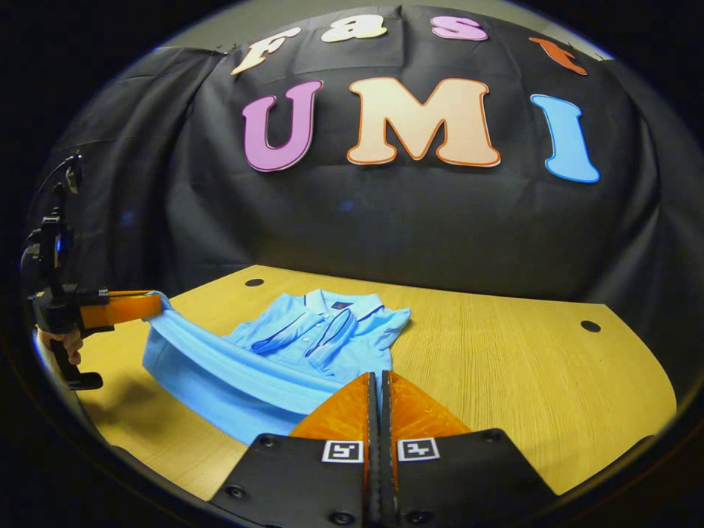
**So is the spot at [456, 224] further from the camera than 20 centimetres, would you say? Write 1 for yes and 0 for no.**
1

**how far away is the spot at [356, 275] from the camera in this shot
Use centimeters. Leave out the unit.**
63.4

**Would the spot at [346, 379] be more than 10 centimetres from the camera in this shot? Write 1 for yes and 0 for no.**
1

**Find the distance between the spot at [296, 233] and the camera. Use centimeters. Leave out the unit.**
65.1

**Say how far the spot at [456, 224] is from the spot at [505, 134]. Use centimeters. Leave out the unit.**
28.4

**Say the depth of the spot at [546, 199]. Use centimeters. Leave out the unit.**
38.2

